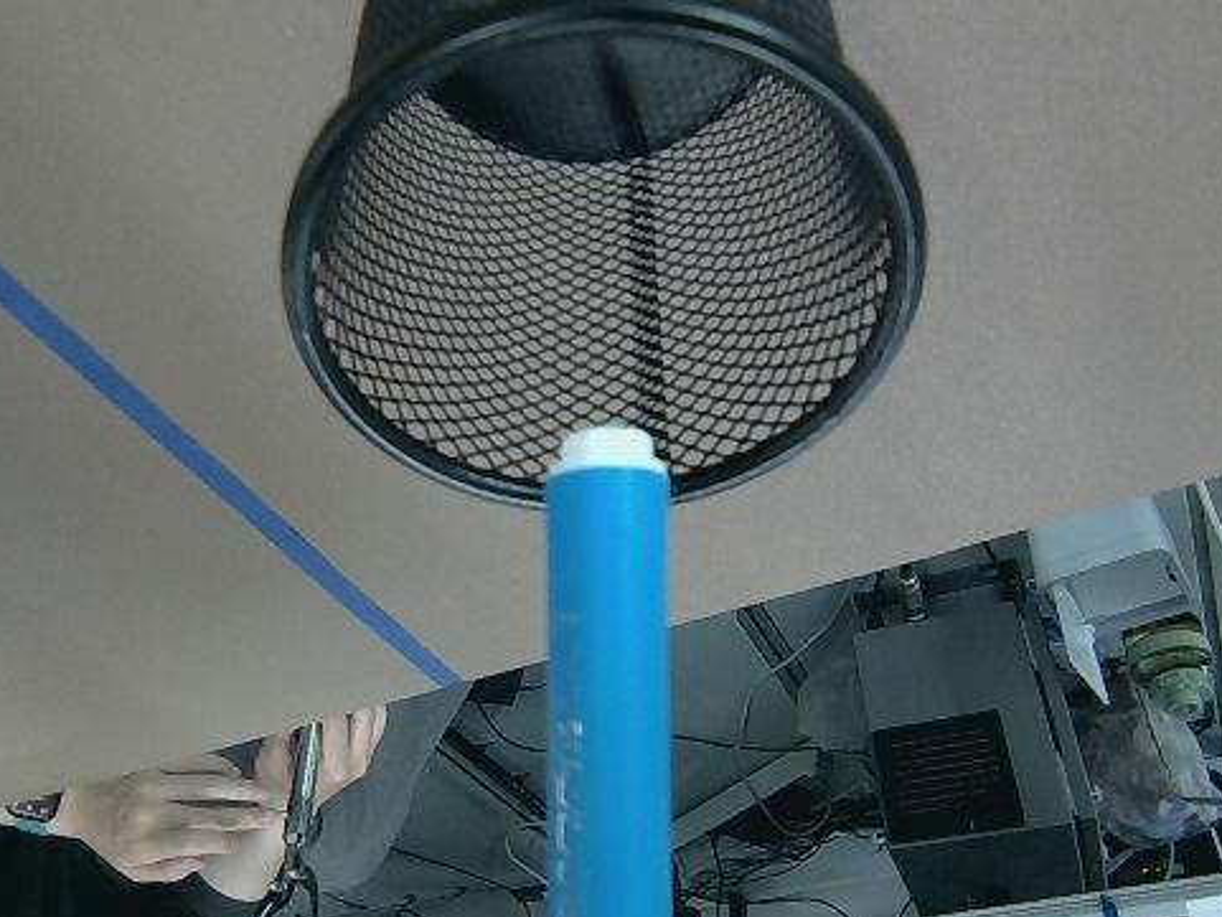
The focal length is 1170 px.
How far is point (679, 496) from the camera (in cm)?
20.5
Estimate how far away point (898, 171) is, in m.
0.150
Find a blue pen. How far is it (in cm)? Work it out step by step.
Position in the image: (608, 811)
Opposite edges: (547, 823), (669, 823)
Span in the image = 669 - 547 = 122 px
Real span ~ 1.4 cm
Distance from the camera = focal length * real span / span in the image = 1170 * 1.4 / 122 = 13.4 cm
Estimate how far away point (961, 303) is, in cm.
29.1
